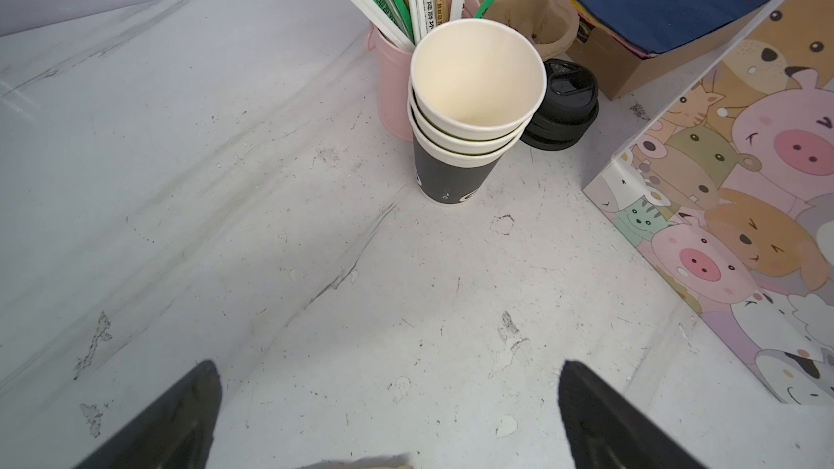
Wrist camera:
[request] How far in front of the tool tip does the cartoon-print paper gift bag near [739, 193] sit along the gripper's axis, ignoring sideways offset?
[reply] 0.128 m
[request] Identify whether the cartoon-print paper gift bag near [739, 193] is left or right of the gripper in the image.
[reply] right
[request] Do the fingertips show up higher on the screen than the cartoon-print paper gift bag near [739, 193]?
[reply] no
